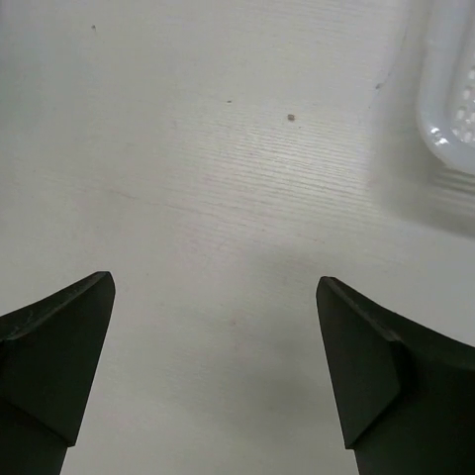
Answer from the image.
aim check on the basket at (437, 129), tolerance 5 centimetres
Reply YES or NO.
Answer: NO.
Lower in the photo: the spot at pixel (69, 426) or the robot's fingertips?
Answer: The spot at pixel (69, 426).
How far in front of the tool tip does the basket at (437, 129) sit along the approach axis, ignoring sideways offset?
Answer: About 10.2 centimetres.
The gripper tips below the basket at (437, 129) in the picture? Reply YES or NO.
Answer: YES.
